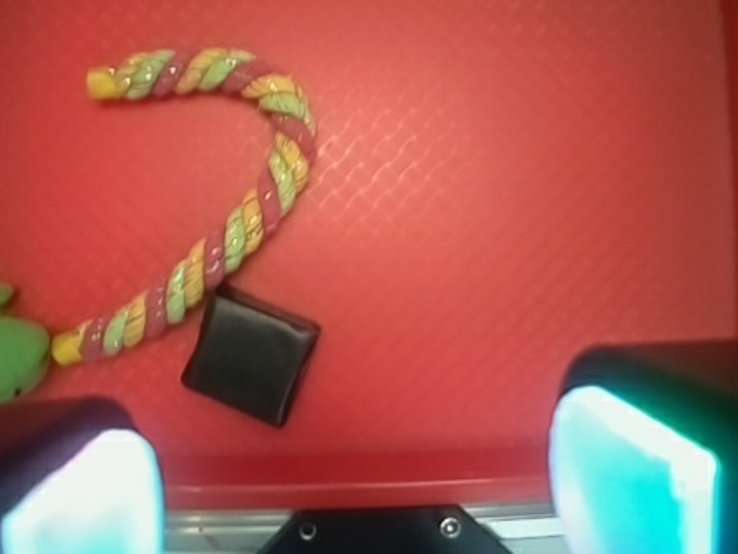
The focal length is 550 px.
Q1. what depth is point column 612, row 136 at
Use inches. Reply in plain English.
A1. Point column 612, row 136 sits about 9.6 inches away.

Q2. So how far away from us is point column 375, row 518 in this picture? Use inches. Reply in plain English.
A2. I'd say 9.2 inches.

Q3. Along the viewing direction, how far away is point column 340, row 218? Use inches. Reply in plain English.
A3. Close to 9.4 inches.

Q4. Depth to point column 261, row 242, please. Use inches. Reply in plain English.
A4. Around 8.9 inches.

Q5. Under 6 inches from the camera, point column 491, row 204?
A5. nope

Q6. Please tell me the depth of point column 186, row 80 as seen from the camera. Use inches. Reply in plain English.
A6. Roughly 8.6 inches from the viewpoint.

Q7. Depth to point column 173, row 427, please. Use inches. Reply in plain English.
A7. Roughly 9.3 inches.

